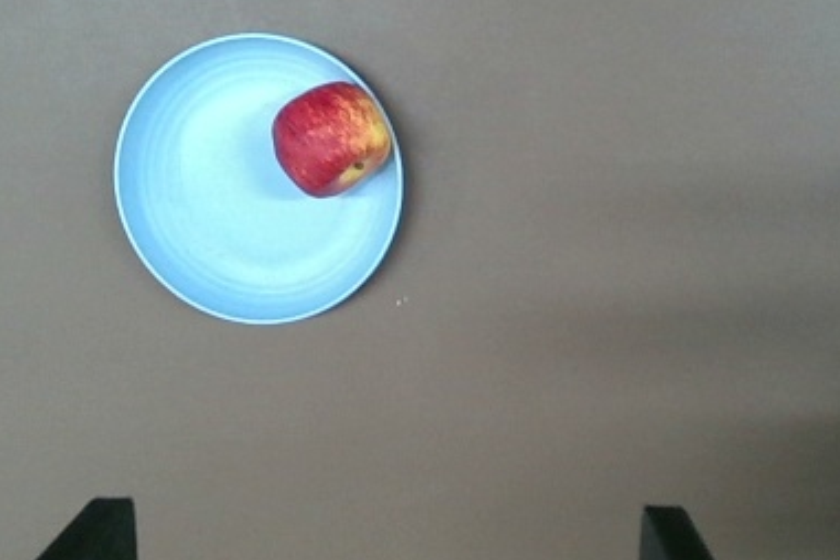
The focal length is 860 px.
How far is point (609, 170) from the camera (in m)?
0.59
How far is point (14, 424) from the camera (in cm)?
63.7
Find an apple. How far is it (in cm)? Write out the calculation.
Location: (331, 133)
Edges: (282, 168), (379, 106)
Size in pixels = sqrt((379 - 282)^2 + (168 - 106)^2) = 115 px
True size: about 7.2 cm
Depth = focal length * true size / size in pixels = 860 * 7.2 / 115 = 53.8 cm
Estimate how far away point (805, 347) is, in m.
0.61
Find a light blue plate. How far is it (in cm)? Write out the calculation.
Location: (263, 254)
Edges: (188, 49), (323, 309)
Size in pixels = sqrt((323 - 188)^2 + (309 - 49)^2) = 293 px
True size: about 19.7 cm
Depth = focal length * true size / size in pixels = 860 * 19.7 / 293 = 57.8 cm
